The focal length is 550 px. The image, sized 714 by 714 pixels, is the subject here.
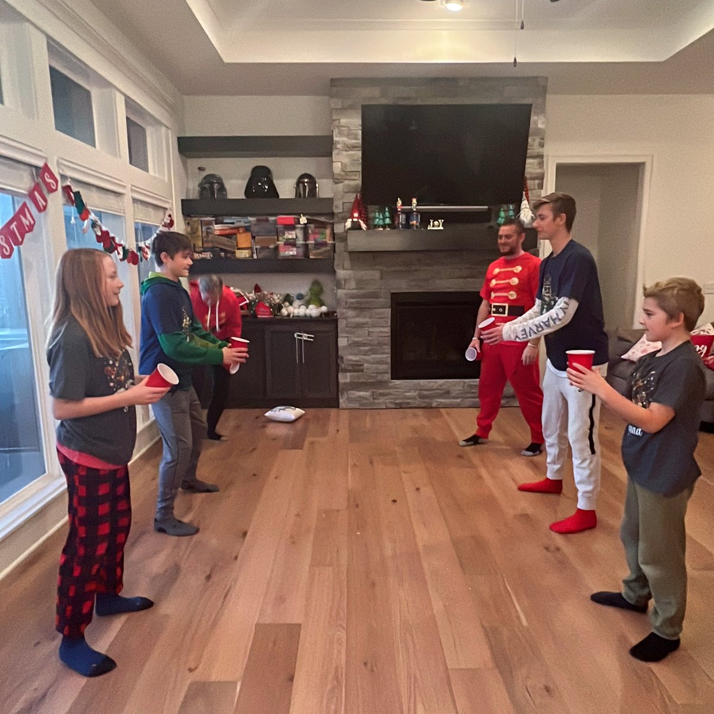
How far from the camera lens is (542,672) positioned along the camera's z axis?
1.71 m

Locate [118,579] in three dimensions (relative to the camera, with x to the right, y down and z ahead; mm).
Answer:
(-878, 816, 2031)

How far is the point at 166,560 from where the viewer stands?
2377 millimetres

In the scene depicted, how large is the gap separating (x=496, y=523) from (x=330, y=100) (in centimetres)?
365

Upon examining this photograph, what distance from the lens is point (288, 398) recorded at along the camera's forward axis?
4.84 m

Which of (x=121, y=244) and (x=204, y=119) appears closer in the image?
(x=121, y=244)

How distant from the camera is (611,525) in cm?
265

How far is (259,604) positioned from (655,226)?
4.85 m

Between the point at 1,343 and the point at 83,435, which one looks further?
the point at 1,343

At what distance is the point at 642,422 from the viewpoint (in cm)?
160

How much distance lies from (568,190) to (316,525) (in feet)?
16.4

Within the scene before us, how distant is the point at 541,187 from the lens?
4.62 metres

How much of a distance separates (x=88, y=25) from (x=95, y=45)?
141mm

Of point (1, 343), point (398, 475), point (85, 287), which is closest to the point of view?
point (85, 287)

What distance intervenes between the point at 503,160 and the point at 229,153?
92.5 inches

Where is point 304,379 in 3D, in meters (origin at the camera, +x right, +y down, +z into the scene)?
(-0.46, 0.19, 4.82)

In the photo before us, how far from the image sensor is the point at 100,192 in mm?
3283

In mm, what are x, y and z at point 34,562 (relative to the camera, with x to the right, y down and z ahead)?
(-1378, 879, 2365)

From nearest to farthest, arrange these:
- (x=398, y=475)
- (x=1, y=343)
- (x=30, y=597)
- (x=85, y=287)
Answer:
(x=85, y=287)
(x=30, y=597)
(x=1, y=343)
(x=398, y=475)

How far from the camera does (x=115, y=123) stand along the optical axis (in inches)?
134

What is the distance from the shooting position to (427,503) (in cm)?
292

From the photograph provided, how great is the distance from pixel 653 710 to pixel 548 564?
0.77 metres
